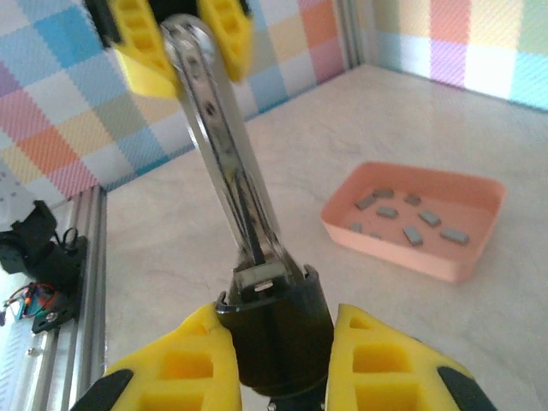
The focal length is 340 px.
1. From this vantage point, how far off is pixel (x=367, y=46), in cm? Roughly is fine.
83 centimeters
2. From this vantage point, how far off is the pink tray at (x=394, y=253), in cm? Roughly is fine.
37 centimeters
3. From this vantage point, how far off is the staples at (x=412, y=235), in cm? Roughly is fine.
40 centimeters
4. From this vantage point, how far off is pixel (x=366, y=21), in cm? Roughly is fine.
79 centimeters
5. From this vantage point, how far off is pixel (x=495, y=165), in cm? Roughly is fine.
45 centimeters
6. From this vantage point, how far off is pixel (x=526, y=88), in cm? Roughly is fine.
51 centimeters
